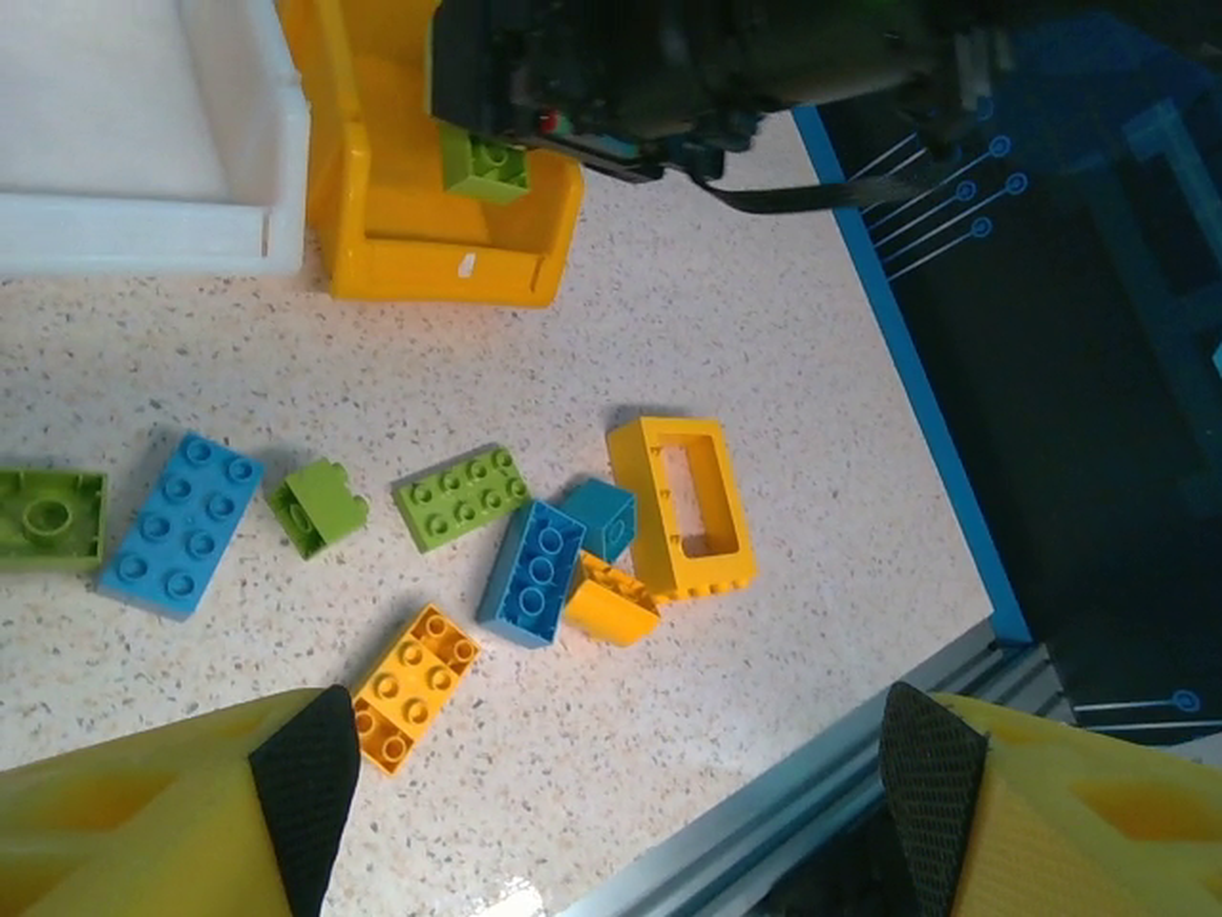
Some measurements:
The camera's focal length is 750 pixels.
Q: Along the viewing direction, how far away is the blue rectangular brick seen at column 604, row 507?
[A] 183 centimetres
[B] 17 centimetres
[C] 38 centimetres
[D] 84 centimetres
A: [C] 38 centimetres
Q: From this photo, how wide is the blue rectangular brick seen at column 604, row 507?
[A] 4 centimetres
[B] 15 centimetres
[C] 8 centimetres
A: [A] 4 centimetres
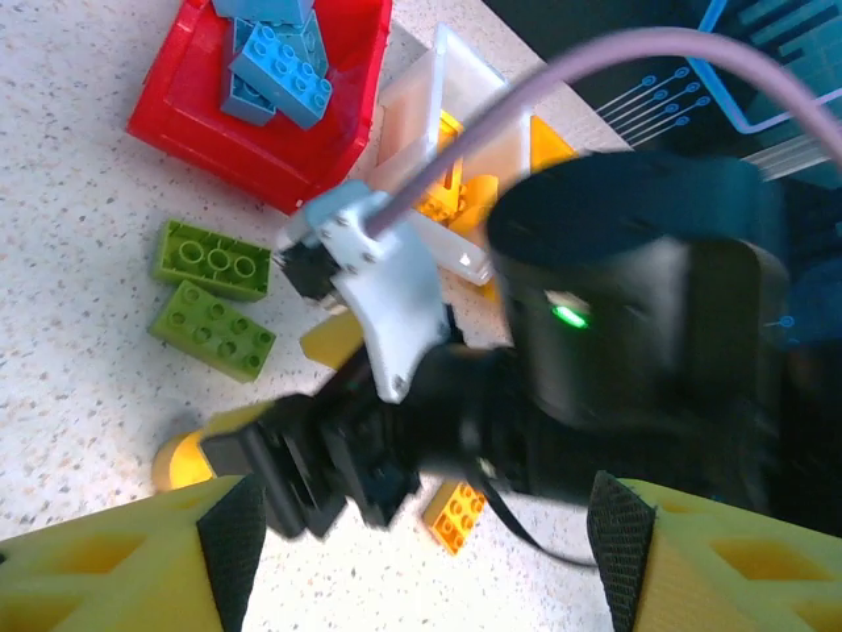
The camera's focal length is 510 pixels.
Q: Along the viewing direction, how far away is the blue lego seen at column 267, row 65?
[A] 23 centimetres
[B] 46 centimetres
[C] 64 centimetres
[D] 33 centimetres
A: [D] 33 centimetres
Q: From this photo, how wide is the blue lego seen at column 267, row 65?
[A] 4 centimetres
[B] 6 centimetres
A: [A] 4 centimetres
